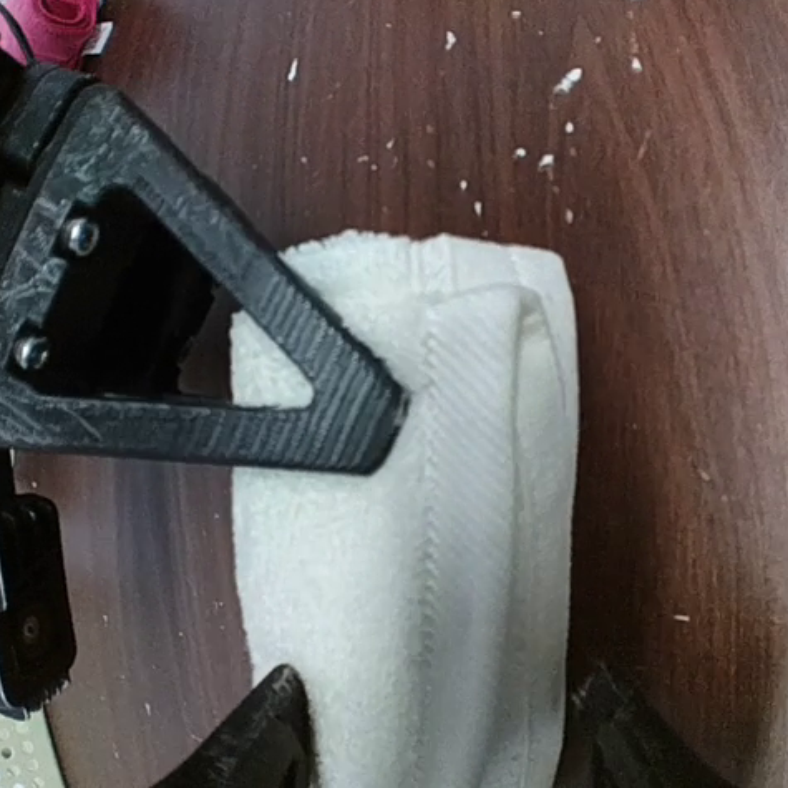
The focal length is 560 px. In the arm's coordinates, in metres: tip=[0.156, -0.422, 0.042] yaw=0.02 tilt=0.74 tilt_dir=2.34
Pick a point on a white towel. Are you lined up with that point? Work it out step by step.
White towel: pixel (408, 584)
Spot straight below the gripper: (444, 696)
Offset right in the image ~ 0.000 m
Offset up in the image ~ 0.024 m
Image right, in the arm's axes = (cos(yaw), sin(yaw)) = (cos(0.02), sin(0.02)) = (1.000, 0.020)
Image up, in the arm's axes = (-sin(yaw), cos(yaw)) = (-0.020, 1.000)
Move = offset right * image right + offset up * image up = 0.000 * (1.000, 0.020) + 0.024 * (-0.020, 1.000) = (0.000, 0.024) m
New position = tip + move = (0.156, -0.422) + (0.000, 0.024) = (0.156, -0.398) m
Length of the move = sqrt(0.000**2 + 0.024**2) = 0.024 m
Lined up (within 0.02 m)? 0.024 >= 0.02, so no
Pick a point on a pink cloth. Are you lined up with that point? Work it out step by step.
Pink cloth: pixel (57, 20)
Spot straight below the gripper: (444, 696)
Offset right in the image ~ -0.274 m
Offset up in the image ~ 0.311 m
Image right, in the arm's axes = (cos(yaw), sin(yaw)) = (cos(0.02), sin(0.02)) = (1.000, 0.020)
Image up, in the arm's axes = (-sin(yaw), cos(yaw)) = (-0.020, 1.000)
Move = offset right * image right + offset up * image up = -0.274 * (1.000, 0.020) + 0.311 * (-0.020, 1.000) = (-0.280, 0.306) m
New position = tip + move = (0.156, -0.422) + (-0.280, 0.306) = (-0.124, -0.116) m
Length of the move = sqrt((-0.280)**2 + 0.306**2) = 0.415 m
Lined up (within 0.02 m)? 0.415 >= 0.02, so no
